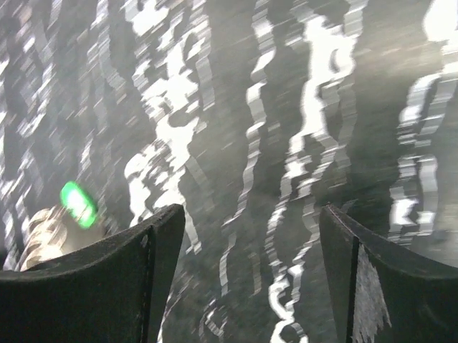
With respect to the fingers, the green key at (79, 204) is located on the left.
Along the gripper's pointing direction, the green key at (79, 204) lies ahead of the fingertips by 8 cm.
